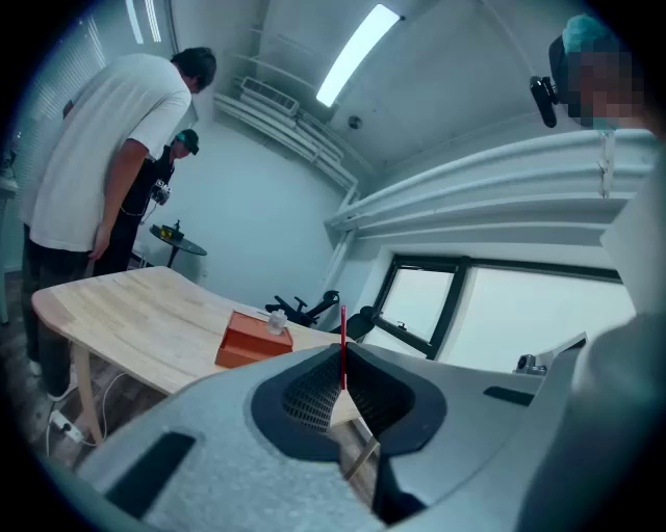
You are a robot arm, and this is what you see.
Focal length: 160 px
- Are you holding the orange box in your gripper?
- No, the orange box is resting on the wooden table, not in my gripper.
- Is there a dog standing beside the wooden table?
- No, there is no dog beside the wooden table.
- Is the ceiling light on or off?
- The ceiling light is on.
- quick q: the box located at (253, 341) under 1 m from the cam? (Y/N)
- Y
